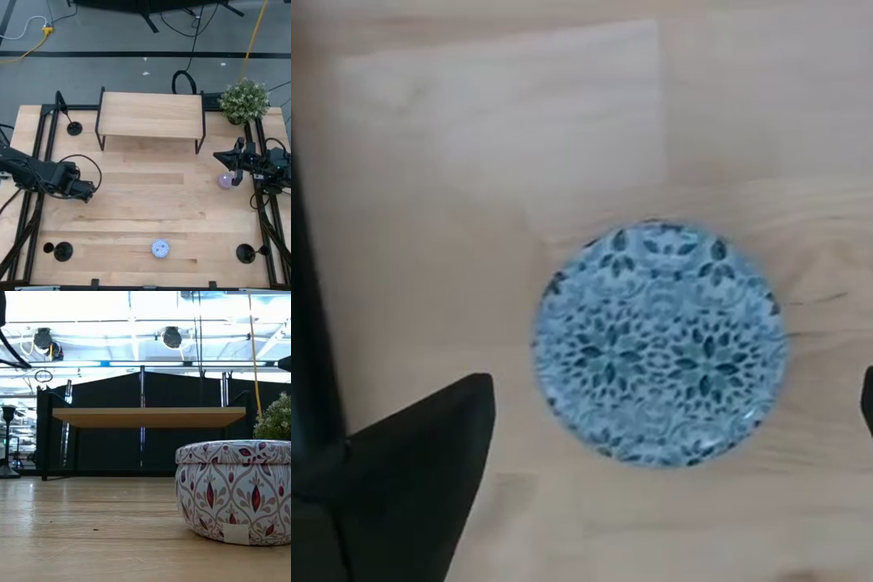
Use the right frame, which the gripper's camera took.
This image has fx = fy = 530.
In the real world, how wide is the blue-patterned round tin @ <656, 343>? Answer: About 6.1 centimetres
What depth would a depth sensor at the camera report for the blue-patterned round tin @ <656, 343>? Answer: About 12.7 centimetres
